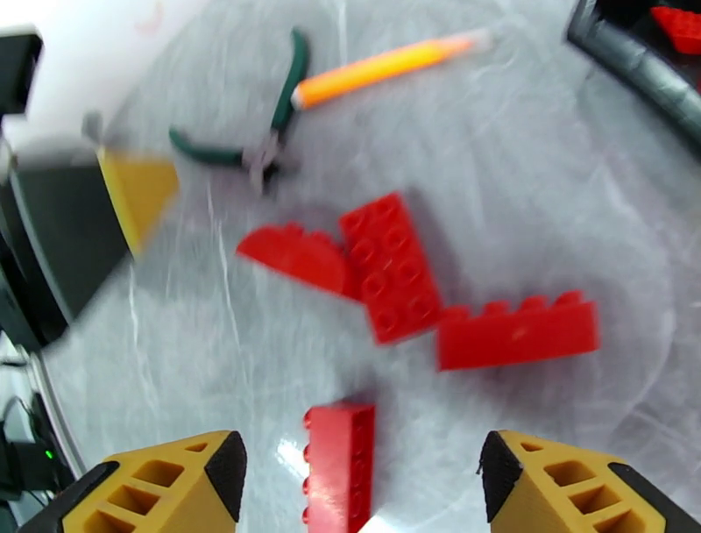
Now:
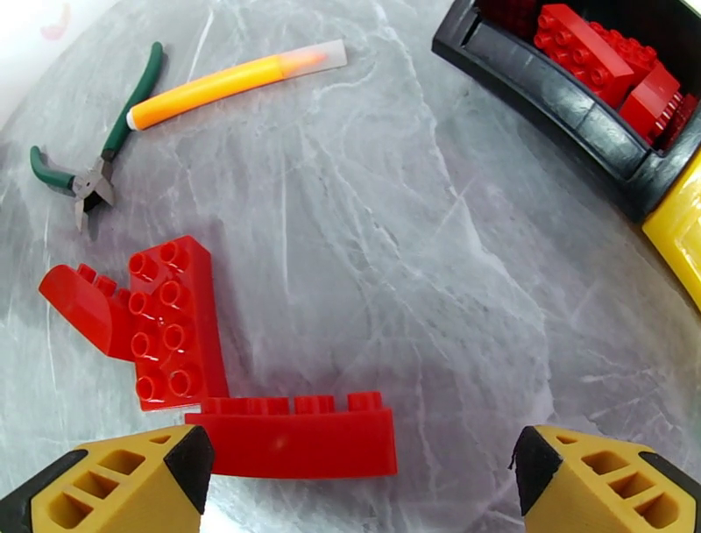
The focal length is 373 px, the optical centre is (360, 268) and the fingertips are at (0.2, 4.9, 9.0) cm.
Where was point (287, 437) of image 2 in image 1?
[524, 329]
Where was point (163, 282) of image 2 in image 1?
[385, 232]
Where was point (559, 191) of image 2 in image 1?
[667, 157]
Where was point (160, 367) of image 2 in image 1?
[397, 301]
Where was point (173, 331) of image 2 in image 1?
[404, 270]
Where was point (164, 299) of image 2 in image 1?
[389, 245]
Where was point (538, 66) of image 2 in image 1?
[648, 56]
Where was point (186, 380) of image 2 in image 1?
[424, 307]
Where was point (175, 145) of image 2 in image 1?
[351, 119]
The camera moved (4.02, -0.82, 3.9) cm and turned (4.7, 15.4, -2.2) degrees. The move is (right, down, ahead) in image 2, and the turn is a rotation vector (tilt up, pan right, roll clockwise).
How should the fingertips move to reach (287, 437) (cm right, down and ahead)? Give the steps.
Match in image 1: (524, 329)
Lens distortion: too large to triangulate
Depth by eye ≈ 9.4 cm
Right of the camera ≈ -2.0 cm
Down from the camera ≈ 4.7 cm
Offset = (right, down, depth) − fingertips = (-2.0, 4.7, 9.4) − (0.2, 4.9, 9.0) = (-2.2, -0.2, 0.4) cm
If I closed now, would that point be between the fingertips? maybe
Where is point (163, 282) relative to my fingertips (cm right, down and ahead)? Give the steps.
Match in image 1: (385, 232)
Lens distortion: too large to triangulate
Depth by eye ≈ 12.5 cm
Right of the camera ≈ -7.4 cm
Down from the camera ≈ 0.5 cm
Offset = (right, down, depth) − fingertips = (-7.4, 0.5, 12.5) − (0.2, 4.9, 9.0) = (-7.6, -4.4, 3.5) cm
If I closed now, would that point be between the fingertips? no
